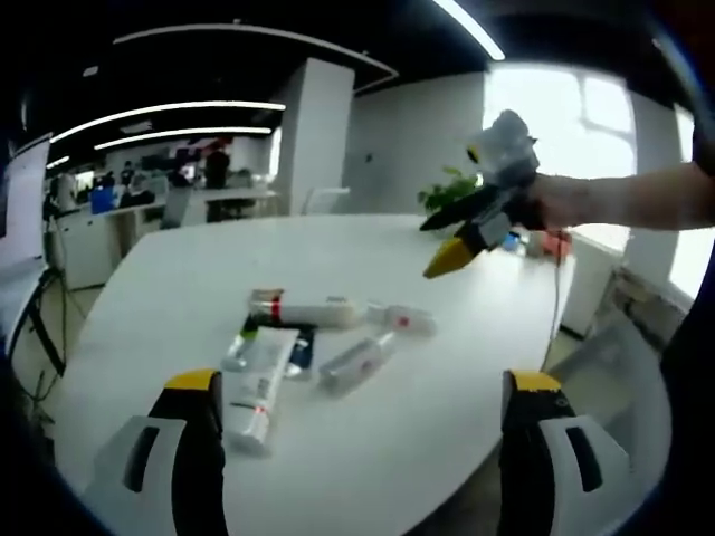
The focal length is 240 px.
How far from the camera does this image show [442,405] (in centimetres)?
23.8

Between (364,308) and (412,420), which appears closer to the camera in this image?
(412,420)

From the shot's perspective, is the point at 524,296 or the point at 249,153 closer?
the point at 524,296

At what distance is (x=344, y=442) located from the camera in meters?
0.19

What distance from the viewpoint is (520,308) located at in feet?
1.58

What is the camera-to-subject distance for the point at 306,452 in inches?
6.70

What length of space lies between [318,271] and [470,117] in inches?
106.94

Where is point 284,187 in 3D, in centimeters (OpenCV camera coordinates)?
(-101.9, -103.3, 283.7)

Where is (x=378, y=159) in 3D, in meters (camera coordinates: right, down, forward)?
(0.226, -1.619, 3.312)

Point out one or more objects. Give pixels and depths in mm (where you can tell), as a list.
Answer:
- round white table [470, 369]: 298 mm
- red band [277, 307]
- white squeeze tube [259, 386]: 207 mm

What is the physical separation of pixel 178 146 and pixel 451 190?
528.2 centimetres

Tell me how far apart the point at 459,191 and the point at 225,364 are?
106.1 cm

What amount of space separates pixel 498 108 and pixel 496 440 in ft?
9.50

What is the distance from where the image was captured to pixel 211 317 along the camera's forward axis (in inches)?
13.35

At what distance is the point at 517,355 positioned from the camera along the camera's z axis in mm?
321

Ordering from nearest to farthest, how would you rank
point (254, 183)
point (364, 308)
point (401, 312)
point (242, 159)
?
point (401, 312) → point (364, 308) → point (254, 183) → point (242, 159)

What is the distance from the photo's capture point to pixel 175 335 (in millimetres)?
276

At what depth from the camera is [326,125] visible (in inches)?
104.16
